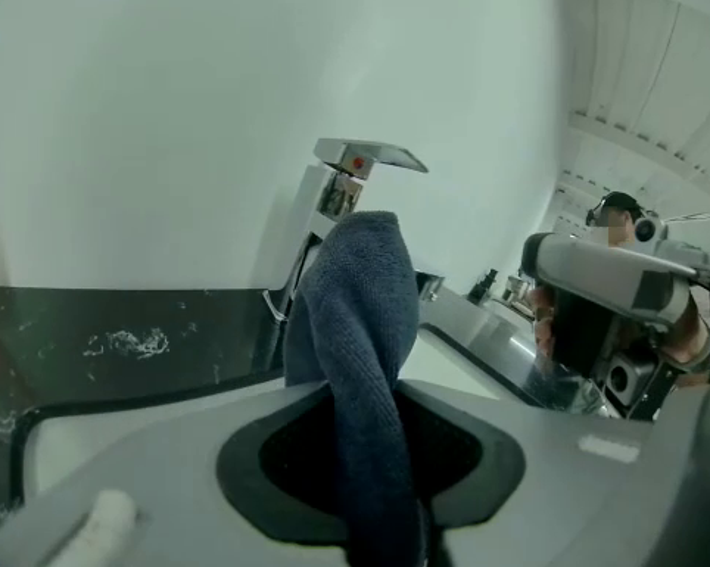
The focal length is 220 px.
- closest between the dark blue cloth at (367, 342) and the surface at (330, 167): the dark blue cloth at (367, 342)
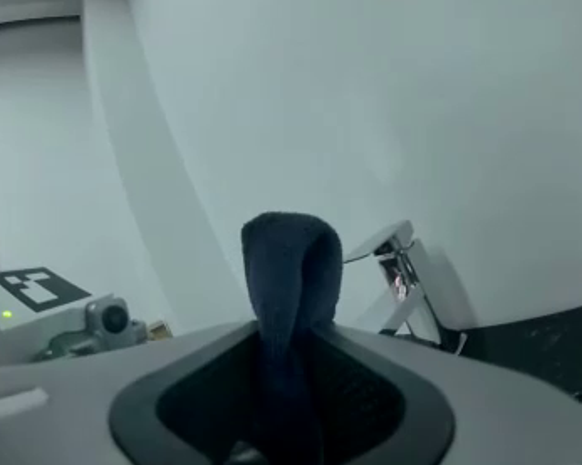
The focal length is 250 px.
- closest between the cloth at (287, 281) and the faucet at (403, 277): the cloth
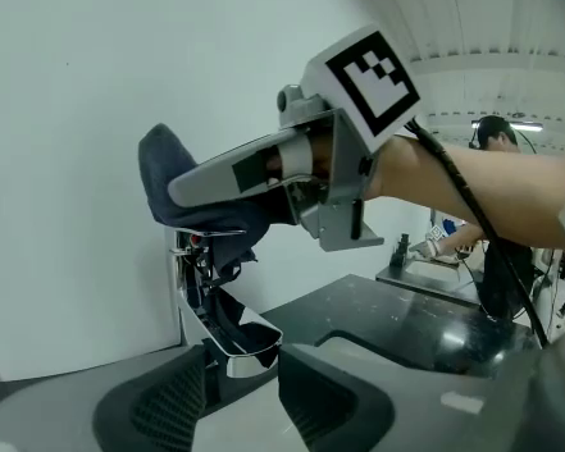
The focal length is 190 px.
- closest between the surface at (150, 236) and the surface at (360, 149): the surface at (360, 149)
